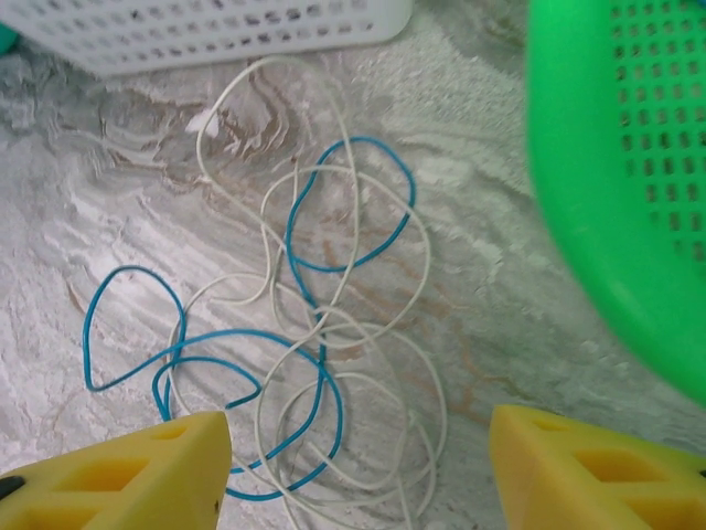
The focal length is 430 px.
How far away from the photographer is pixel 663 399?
0.143m

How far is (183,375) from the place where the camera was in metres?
0.184

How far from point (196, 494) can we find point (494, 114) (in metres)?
0.187

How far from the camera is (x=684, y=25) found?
0.186 meters

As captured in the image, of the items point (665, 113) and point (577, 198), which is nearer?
point (577, 198)

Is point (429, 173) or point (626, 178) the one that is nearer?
point (626, 178)

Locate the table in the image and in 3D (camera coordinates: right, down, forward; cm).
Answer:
[88,199], at (-14.5, -3.6, 23.3)

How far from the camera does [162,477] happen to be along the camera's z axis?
0.212 feet

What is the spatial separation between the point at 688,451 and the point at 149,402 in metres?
0.200

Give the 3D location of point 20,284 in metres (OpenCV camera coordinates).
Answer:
(-0.174, 0.010, 0.222)

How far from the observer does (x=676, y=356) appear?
0.207 feet

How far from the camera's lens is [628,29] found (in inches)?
7.46

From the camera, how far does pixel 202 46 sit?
22.4 cm

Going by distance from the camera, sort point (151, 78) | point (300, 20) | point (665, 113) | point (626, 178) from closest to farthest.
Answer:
1. point (626, 178)
2. point (665, 113)
3. point (300, 20)
4. point (151, 78)

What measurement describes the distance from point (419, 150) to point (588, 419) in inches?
5.02

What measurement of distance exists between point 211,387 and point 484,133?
0.534 ft

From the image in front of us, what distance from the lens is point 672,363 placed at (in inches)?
2.49

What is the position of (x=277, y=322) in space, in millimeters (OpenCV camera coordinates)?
(-32, 24, 179)
